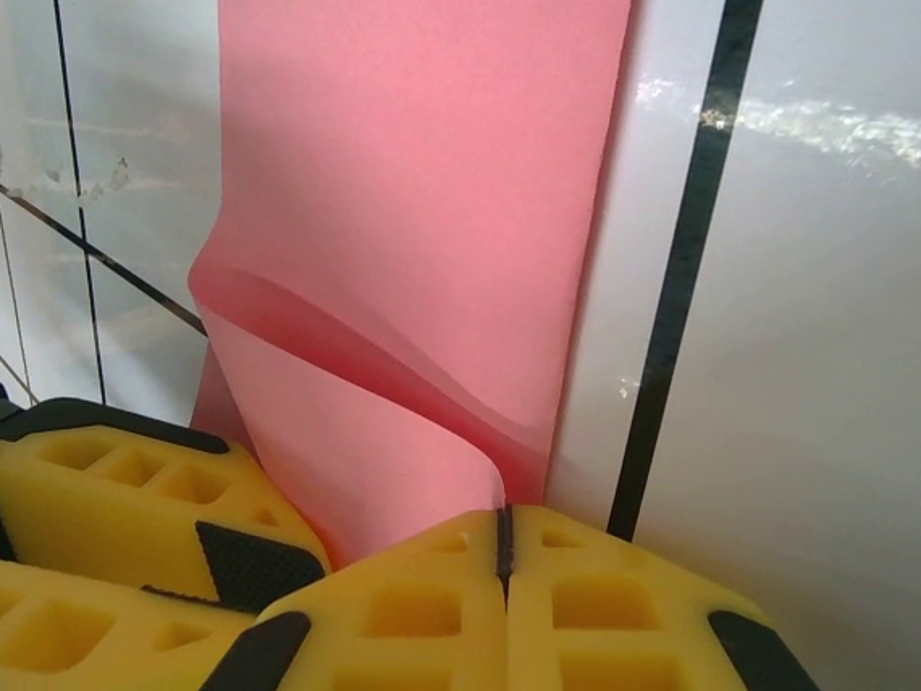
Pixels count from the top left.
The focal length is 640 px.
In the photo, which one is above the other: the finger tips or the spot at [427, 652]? the finger tips
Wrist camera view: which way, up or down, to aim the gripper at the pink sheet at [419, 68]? up
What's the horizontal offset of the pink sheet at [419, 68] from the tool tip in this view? left by 0.013 m
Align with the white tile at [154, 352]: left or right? left
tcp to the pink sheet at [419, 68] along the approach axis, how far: 0.033 m
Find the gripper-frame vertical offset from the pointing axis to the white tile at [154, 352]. down by 0.023 m
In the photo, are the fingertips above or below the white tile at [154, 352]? below
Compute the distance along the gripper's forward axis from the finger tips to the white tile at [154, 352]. 0.094 m
